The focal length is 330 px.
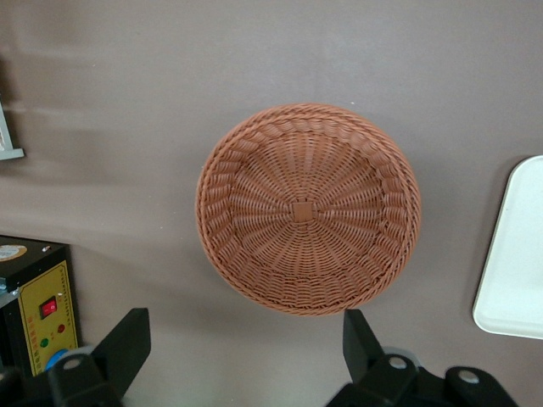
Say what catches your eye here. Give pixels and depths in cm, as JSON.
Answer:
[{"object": "bare worktop", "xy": [254, 51], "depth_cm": 42.9}]

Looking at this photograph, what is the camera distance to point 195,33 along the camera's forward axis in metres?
0.43

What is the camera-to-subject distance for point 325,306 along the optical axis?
47.1 centimetres

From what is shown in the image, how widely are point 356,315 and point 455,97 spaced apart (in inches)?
15.11

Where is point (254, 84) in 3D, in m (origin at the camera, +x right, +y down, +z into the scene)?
(-0.026, -0.166, 0.441)

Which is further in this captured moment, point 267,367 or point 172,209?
point 267,367

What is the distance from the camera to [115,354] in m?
0.12

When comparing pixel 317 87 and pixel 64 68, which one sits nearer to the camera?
pixel 317 87

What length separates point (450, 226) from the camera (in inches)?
18.08

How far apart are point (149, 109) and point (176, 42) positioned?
0.327 feet

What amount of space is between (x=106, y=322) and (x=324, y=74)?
1.856ft

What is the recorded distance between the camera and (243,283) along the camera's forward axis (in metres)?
0.48

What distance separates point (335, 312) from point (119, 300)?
1.254 ft

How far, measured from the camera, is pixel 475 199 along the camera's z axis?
0.44 metres

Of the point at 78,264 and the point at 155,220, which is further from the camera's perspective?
the point at 78,264

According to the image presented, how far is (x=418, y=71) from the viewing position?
0.41 metres

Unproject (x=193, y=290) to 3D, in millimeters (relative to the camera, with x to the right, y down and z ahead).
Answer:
(-136, 139, 554)

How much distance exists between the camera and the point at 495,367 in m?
0.51
